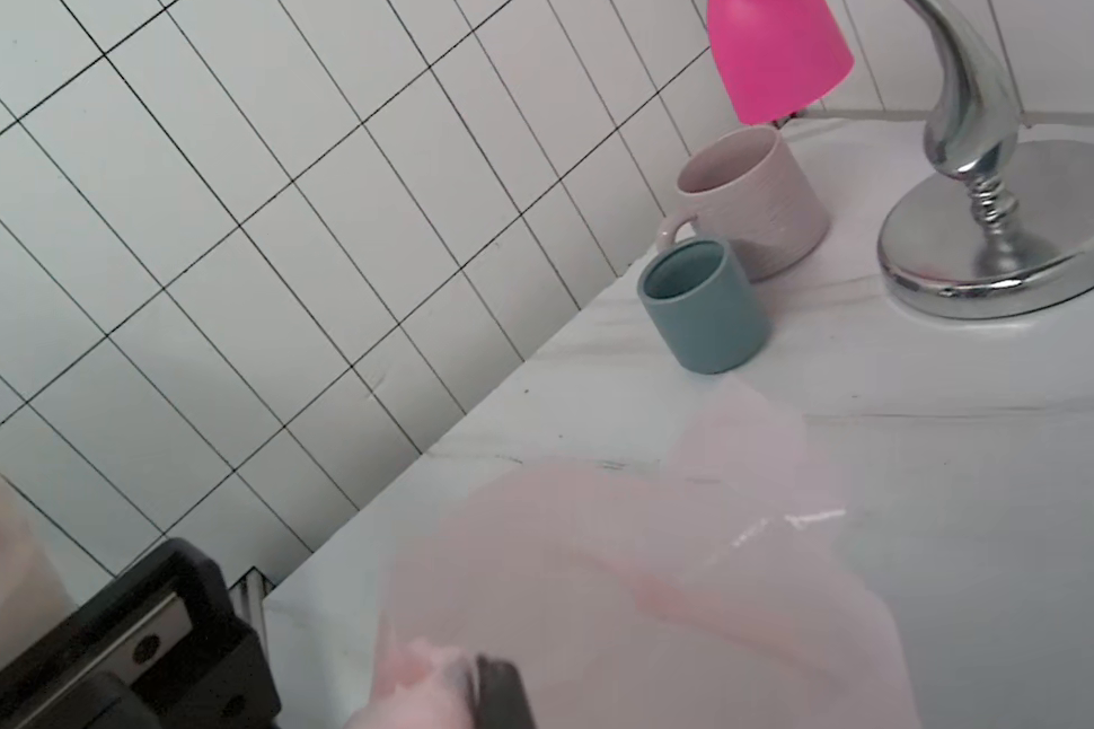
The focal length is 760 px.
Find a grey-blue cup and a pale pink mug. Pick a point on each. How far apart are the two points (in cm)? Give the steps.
Grey-blue cup: at (696, 295), depth ~ 53.3 cm
Pale pink mug: at (748, 201), depth ~ 58.9 cm
Offset across the image ~ 8.8 cm
Depth offset = 58.9 - 53.3 = 5.6 cm
Distance = sqrt(offset across the image**2 + depth offset**2) = sqrt(8.8**2 + 5.6**2) = 10.4 cm
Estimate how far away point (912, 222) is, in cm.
53.5
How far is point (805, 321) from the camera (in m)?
0.560
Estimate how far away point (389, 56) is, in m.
0.693
